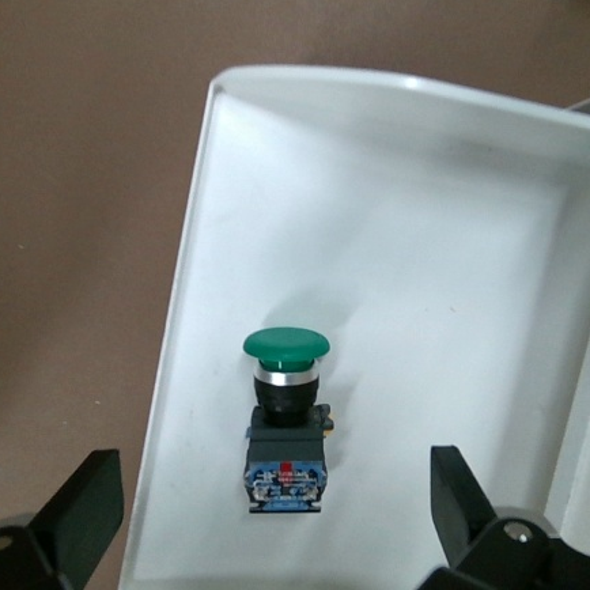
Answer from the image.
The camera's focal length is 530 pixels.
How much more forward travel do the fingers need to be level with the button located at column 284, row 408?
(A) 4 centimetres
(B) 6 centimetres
B

